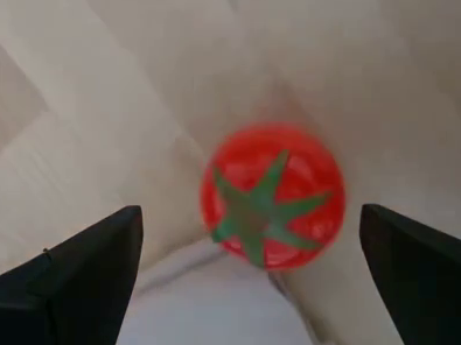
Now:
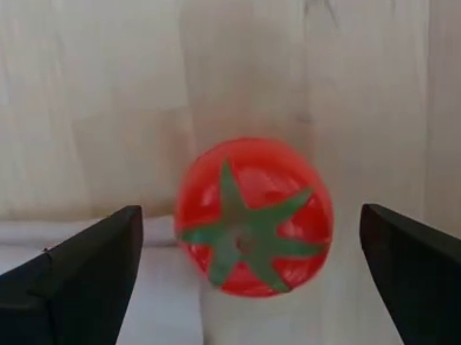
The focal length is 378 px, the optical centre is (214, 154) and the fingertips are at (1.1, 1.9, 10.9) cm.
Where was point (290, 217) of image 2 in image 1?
[290, 186]
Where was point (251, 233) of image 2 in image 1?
[261, 213]
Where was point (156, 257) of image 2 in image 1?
[219, 267]
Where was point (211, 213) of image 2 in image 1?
[223, 210]
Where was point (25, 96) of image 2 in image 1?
[76, 189]
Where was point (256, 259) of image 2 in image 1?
[278, 233]
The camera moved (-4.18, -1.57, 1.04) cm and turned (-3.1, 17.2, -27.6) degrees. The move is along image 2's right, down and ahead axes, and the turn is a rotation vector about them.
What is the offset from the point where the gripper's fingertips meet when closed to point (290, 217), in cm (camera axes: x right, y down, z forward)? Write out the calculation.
Match in image 1: (290, 186)
Lens distortion: small
Without the rotation = (290, 186) rotated by (3.1, -17.2, 27.6) degrees = (161, 170)
Parallax in x = 161 - 290 = -129 px
Pixels from centre = 161 - 214 = -53 px
Depth = (focal length × move right - pixels from centre × move ahead) / parallax = (378 × (-4.18) - (-53) × 1.04) / (-129) = (-1580.04 - (-55.12)) / (-129) = -1524.92 / (-129) = 11.8 cm
Right of the camera = (x - centre x) × depth / focal length = (290 - 214) × 11.8 / 378 = 2.4 cm
Down from the camera = (y - centre y) × depth / focal length = (217 - 154) × 11.8 / 378 = 2.0 cm
Offset = (right, down, depth) - fingertips = (2.4, 2.0, 11.8) - (1.1, 1.9, 10.9) = (1.3, 0.1, 0.9) cm
Between the fingers? maybe
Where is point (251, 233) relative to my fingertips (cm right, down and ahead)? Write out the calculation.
Match in image 1: (261, 213)
Lens distortion: small
Without the rotation = (261, 213) rotated by (3.1, -17.2, 27.6) degrees = (123, 182)
Parallax in x = 123 - 251 = -128 px
Pixels from centre = 123 - 214 = -91 px
Depth = (focal length × move right - pixels from centre × move ahead) / parallax = (378 × (-4.18) - (-91) × 1.04) / (-128) = (-1580.04 - (-94.64)) / (-128) = -1485.4 / (-128) = 11.6 cm
Right of the camera = (x - centre x) × depth / focal length = (251 - 214) × 11.6 / 378 = 1.1 cm
Down from the camera = (y - centre y) × depth / focal length = (233 - 154) × 11.6 / 378 = 2.4 cm
Offset = (right, down, depth) - fingertips = (1.1, 2.4, 11.6) - (1.1, 1.9, 10.9) = (0.0, 0.5, 0.7) cm
Between the fingers? yes
